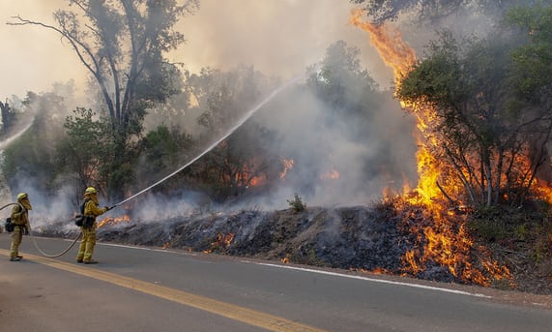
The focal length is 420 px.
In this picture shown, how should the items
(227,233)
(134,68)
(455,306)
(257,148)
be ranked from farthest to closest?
(134,68) → (257,148) → (227,233) → (455,306)

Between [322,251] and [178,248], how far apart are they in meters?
5.31

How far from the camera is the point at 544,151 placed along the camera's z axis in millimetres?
10743

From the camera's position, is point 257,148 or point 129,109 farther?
point 129,109

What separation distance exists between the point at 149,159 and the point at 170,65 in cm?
639

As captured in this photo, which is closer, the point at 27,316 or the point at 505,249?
the point at 27,316

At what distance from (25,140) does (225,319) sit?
26.9 meters

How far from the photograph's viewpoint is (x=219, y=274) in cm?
773

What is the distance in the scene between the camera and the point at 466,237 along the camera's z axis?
30.8 ft

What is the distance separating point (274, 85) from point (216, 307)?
18.3m

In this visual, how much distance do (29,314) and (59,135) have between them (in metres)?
22.4

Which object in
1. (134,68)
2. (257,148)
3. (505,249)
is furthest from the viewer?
(134,68)

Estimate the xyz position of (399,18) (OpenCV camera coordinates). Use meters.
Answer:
(4.27, -5.07, 14.58)

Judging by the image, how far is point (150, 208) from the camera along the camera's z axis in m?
20.9

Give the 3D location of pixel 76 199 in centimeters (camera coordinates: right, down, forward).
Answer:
(-1165, 198, 2506)

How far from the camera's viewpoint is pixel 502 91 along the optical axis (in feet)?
32.1

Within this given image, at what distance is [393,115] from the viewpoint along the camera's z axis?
2011 cm

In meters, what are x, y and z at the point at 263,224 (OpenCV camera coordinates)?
(-0.37, 1.70, 12.49)

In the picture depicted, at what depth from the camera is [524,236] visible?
8982mm

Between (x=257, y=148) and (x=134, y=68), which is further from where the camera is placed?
(x=134, y=68)

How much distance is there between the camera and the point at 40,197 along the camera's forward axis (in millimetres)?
28067

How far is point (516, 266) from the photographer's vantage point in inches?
325

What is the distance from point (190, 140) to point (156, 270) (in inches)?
528
